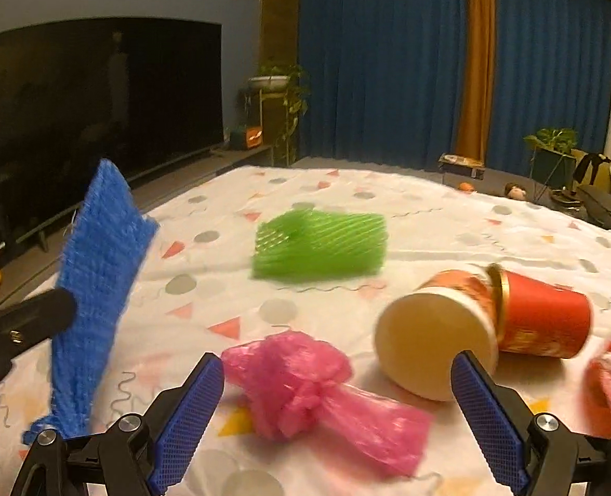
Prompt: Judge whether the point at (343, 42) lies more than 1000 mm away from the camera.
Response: Yes

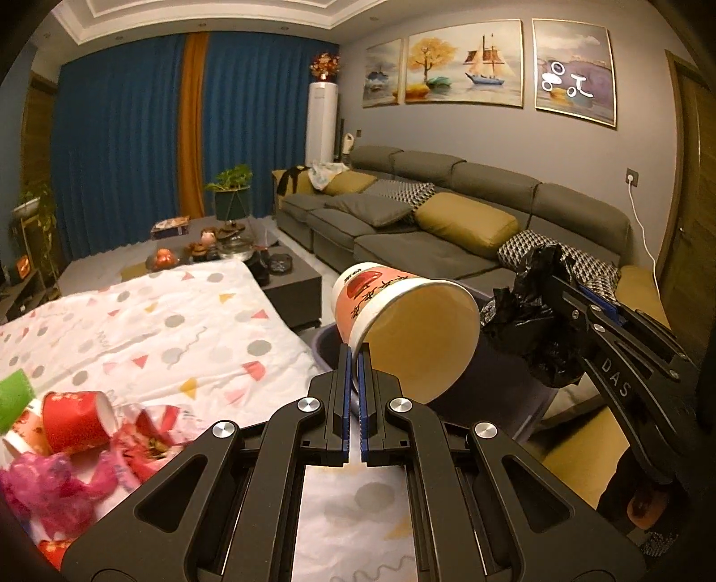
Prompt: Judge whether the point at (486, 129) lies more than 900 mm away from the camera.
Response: Yes

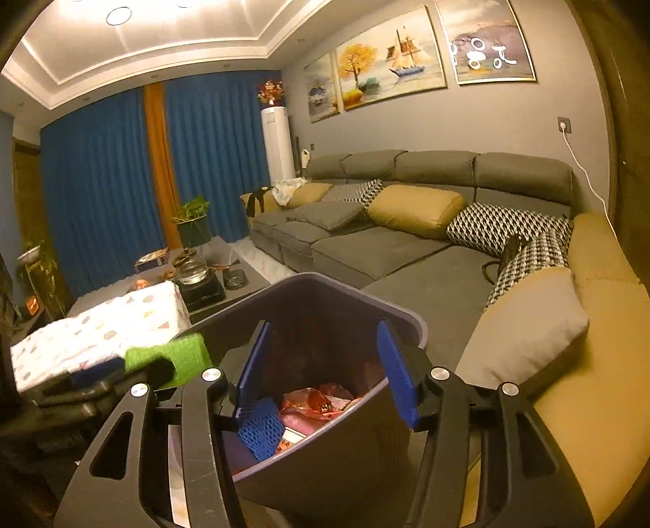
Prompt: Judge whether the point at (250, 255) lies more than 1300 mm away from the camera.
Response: Yes

